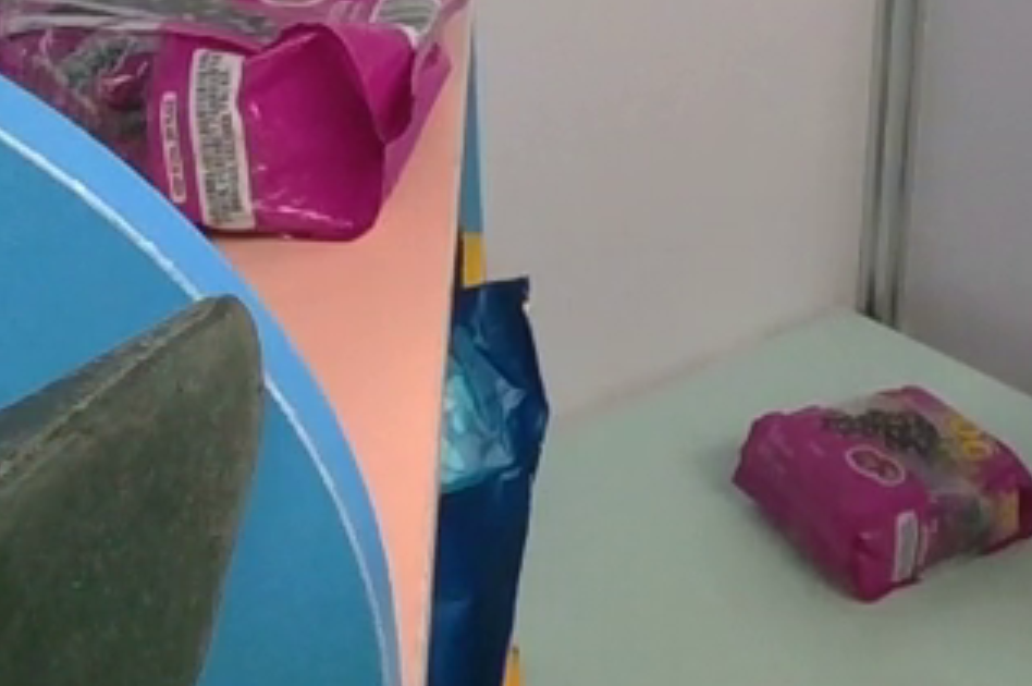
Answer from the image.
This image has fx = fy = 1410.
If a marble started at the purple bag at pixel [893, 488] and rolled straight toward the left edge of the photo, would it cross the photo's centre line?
yes
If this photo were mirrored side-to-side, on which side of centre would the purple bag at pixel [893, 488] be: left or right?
left
